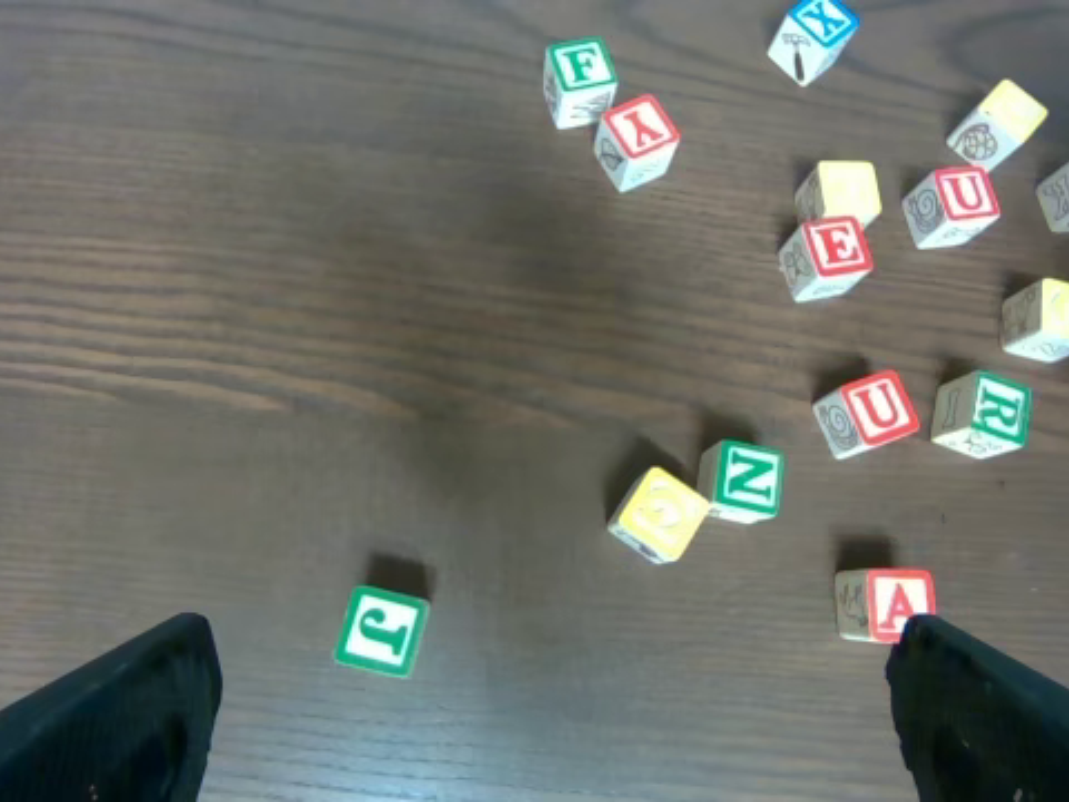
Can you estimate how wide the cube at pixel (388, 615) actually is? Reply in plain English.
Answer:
The cube at pixel (388, 615) is roughly 3.1cm across.
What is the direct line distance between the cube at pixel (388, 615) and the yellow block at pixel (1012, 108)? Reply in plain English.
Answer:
The yellow block at pixel (1012, 108) lies at a distance from the cube at pixel (388, 615) of about 40.7cm.
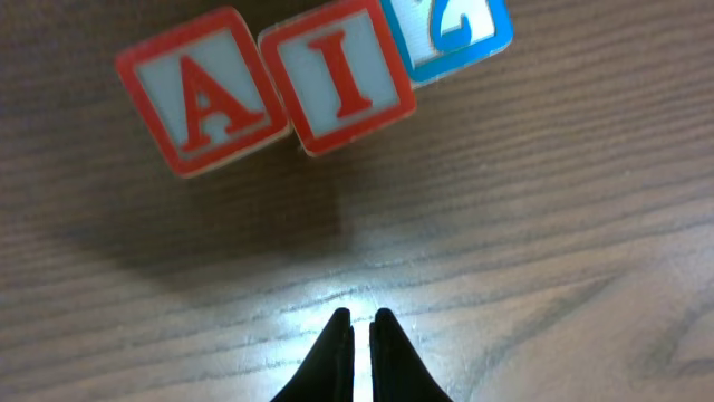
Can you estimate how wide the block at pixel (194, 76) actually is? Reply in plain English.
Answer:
The block at pixel (194, 76) is roughly 3.0cm across.
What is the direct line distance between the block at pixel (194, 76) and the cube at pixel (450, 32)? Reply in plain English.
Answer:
The cube at pixel (450, 32) lies at a distance from the block at pixel (194, 76) of about 6.1cm.
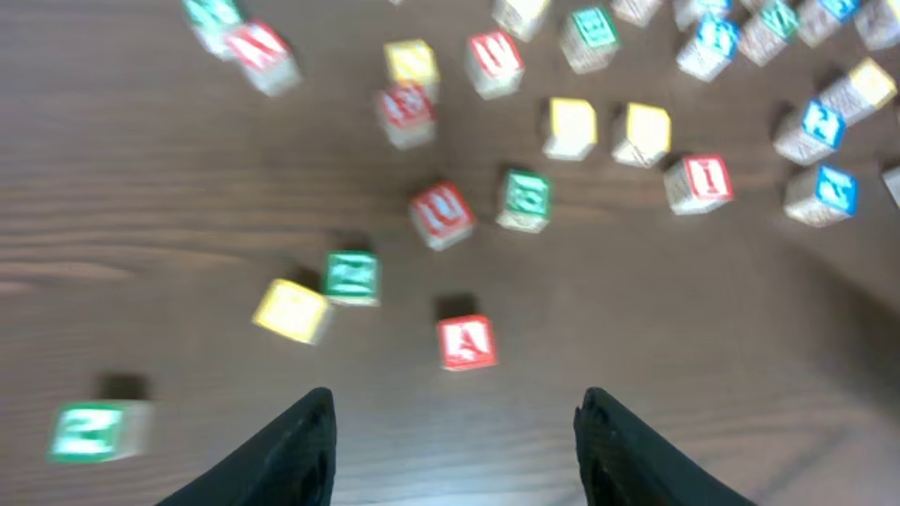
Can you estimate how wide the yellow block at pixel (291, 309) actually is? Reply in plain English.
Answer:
The yellow block at pixel (291, 309) is roughly 3.8cm across.
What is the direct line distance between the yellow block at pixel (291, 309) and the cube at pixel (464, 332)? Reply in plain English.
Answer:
The cube at pixel (464, 332) lies at a distance from the yellow block at pixel (291, 309) of about 10.6cm.
